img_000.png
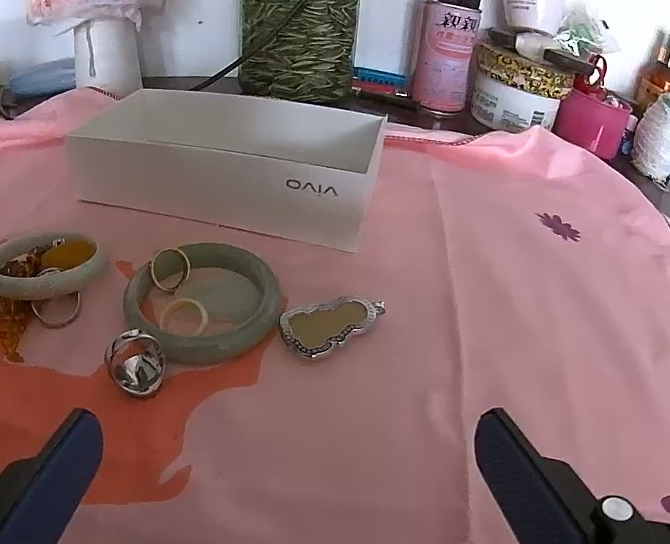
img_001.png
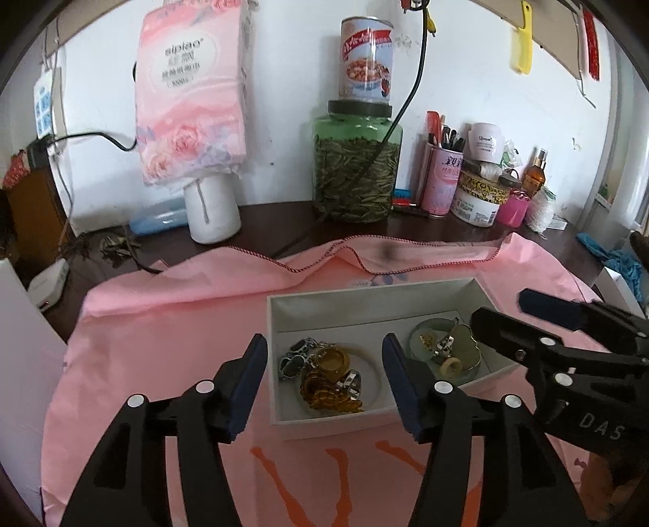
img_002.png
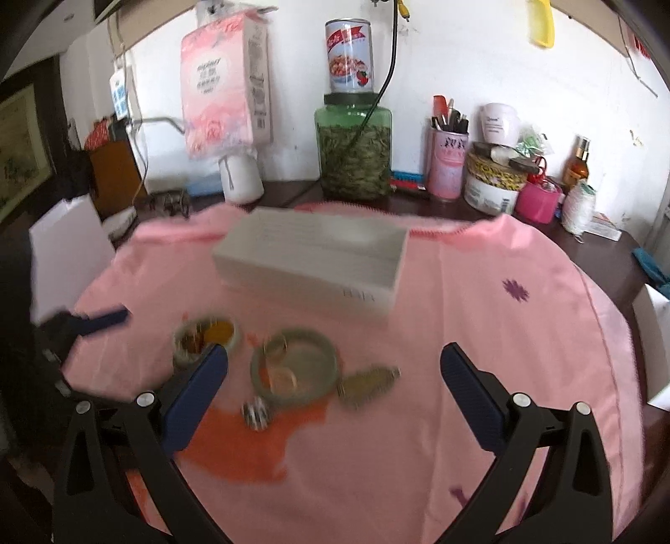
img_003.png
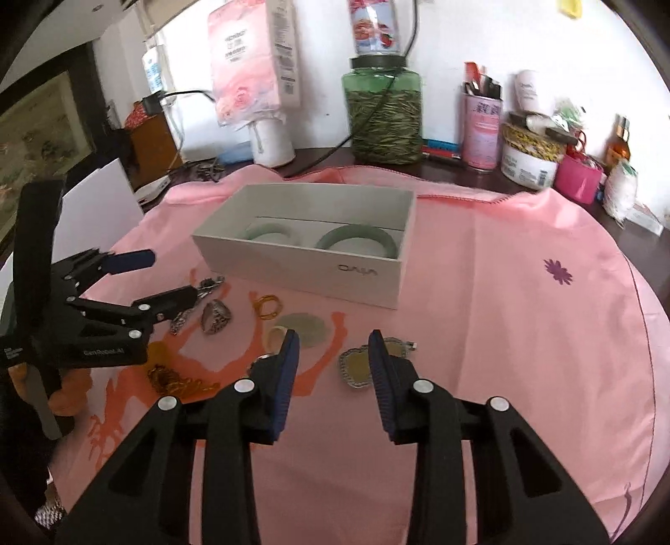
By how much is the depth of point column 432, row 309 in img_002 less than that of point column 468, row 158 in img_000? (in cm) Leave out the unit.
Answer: 11.0
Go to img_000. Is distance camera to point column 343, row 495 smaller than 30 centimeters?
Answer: yep
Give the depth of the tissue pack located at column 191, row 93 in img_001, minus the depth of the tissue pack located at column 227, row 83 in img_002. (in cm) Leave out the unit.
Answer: -10.1
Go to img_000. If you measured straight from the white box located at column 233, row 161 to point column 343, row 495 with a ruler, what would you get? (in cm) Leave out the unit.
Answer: 16.4
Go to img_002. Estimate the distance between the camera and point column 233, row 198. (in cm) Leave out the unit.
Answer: 41.4
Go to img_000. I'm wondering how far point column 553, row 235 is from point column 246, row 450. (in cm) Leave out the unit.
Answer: 23.8
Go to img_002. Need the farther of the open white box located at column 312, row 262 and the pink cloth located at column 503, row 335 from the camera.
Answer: open white box
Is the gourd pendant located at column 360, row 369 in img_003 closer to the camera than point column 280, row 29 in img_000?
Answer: yep
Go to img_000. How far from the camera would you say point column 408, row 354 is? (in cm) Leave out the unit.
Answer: 18.8
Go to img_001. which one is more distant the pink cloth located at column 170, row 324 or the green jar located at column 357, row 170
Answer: green jar
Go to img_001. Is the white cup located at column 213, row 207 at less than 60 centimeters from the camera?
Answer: yep
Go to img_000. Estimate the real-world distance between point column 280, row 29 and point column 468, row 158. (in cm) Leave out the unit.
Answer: 20.9
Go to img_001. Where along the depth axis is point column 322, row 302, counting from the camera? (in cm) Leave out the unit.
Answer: 18.9
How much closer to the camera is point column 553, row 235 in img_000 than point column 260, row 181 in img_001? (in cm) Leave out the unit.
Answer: 9.8
